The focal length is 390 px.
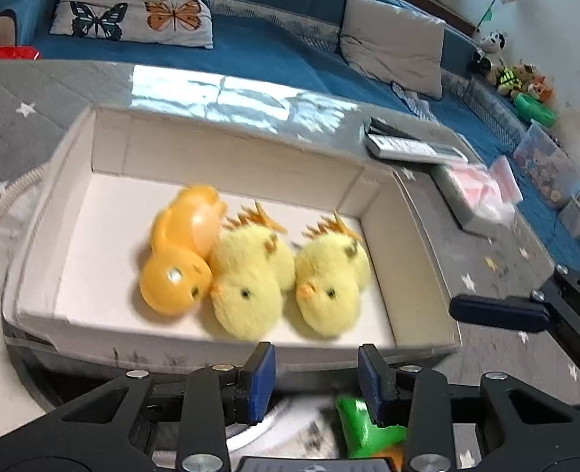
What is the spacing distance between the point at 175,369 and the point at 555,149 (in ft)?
6.504

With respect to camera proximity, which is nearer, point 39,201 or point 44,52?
point 39,201

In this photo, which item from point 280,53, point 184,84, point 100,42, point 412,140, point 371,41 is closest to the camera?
point 184,84

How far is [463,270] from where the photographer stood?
0.422 metres

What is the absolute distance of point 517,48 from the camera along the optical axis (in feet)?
6.355

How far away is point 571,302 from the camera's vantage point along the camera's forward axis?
0.162 m

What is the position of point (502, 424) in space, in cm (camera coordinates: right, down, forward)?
(4.3, 3.8, 6.4)

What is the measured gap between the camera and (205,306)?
0.263m

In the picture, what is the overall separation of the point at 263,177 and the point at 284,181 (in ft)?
0.064

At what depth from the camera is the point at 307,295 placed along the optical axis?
10.55 inches

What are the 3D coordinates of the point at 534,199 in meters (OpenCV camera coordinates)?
(1.102, -0.180, 1.522)

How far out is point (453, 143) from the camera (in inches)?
26.10

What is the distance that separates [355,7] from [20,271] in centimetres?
192.1

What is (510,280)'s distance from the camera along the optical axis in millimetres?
452

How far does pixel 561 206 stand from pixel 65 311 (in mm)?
1975

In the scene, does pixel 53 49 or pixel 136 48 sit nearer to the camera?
pixel 53 49

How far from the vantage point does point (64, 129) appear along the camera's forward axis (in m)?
0.329

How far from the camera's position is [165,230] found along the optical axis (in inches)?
9.65

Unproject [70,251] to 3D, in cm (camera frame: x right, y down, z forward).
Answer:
(-16.0, 0.9, 25.2)

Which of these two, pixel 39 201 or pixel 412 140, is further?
pixel 412 140

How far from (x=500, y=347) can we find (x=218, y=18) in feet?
5.456

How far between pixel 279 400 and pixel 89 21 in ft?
4.392

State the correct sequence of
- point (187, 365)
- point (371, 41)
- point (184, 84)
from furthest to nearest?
1. point (371, 41)
2. point (184, 84)
3. point (187, 365)
